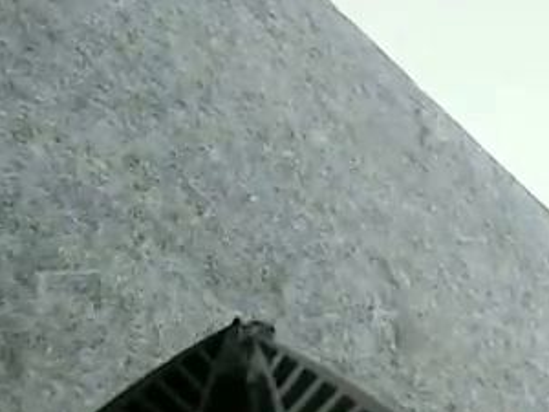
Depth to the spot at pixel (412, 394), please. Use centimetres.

32.1 centimetres

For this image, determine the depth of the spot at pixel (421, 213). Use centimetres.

40.5 centimetres

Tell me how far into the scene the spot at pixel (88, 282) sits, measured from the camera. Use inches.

9.5 inches

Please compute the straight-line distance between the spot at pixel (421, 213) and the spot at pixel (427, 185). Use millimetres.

26 millimetres

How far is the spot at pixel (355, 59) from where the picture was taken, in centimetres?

44.7 centimetres

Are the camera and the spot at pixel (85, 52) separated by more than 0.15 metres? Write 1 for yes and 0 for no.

1

